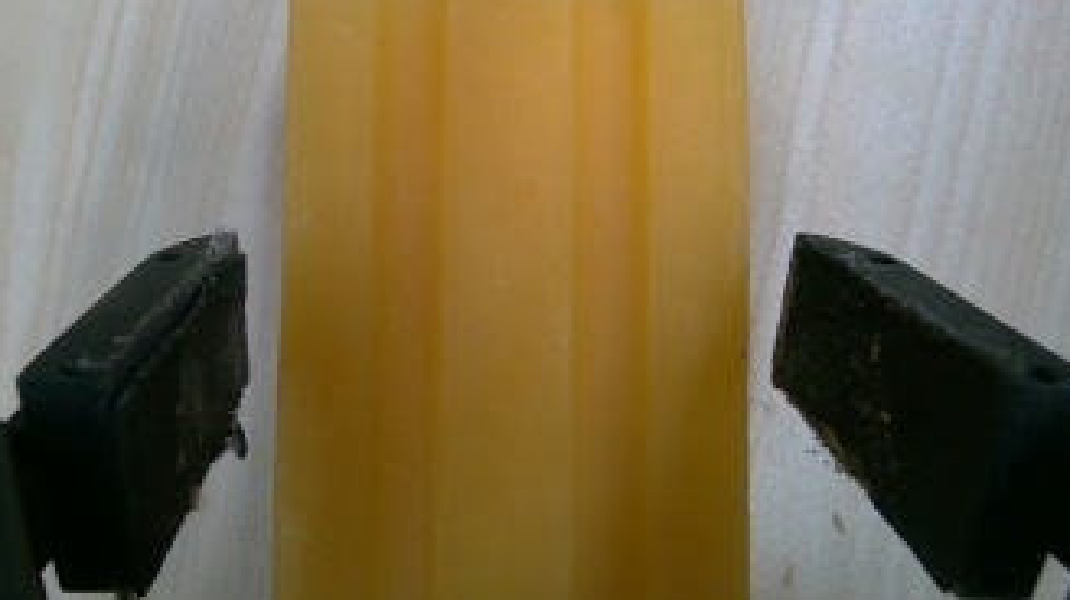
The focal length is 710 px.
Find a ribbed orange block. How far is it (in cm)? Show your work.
Pixel: (513, 389)
Edges: (285, 291), (745, 291)
Size in the image = 745 - 285 = 460 px
Actual size ~ 6.8 cm
Distance = focal length * actual size / size in the image = 710 * 6.8 / 460 = 10.5 cm
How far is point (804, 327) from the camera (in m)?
0.091
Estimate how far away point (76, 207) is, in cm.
14.7
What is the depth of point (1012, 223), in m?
0.128
